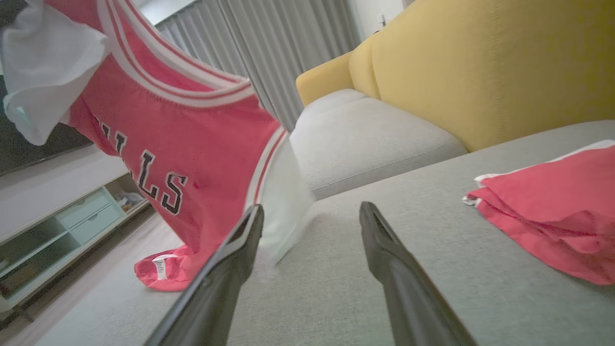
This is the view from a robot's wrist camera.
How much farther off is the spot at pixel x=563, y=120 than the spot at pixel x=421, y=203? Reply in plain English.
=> Behind the spot at pixel x=421, y=203, at a greater camera distance, sits the spot at pixel x=563, y=120, by 12.9 cm.
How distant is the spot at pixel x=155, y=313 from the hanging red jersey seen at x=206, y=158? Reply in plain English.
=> The vector from the hanging red jersey seen at x=206, y=158 to the spot at pixel x=155, y=313 has a length of 22.5 cm.
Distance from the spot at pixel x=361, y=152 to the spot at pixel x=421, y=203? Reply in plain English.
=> The real-world distance between the spot at pixel x=421, y=203 and the spot at pixel x=361, y=152 is approximately 33.5 cm.
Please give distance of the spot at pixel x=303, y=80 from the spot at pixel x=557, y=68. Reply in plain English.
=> The spot at pixel x=303, y=80 and the spot at pixel x=557, y=68 sit about 250.2 cm from each other.
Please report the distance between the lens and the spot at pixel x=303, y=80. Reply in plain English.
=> The distance between the camera and the spot at pixel x=303, y=80 comes out to 262.1 cm.
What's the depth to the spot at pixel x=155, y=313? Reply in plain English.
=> The estimated depth of the spot at pixel x=155, y=313 from the camera is 31.2 cm.
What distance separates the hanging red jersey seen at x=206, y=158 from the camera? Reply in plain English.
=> The picture puts the hanging red jersey seen at x=206, y=158 at a depth of 26.2 cm.
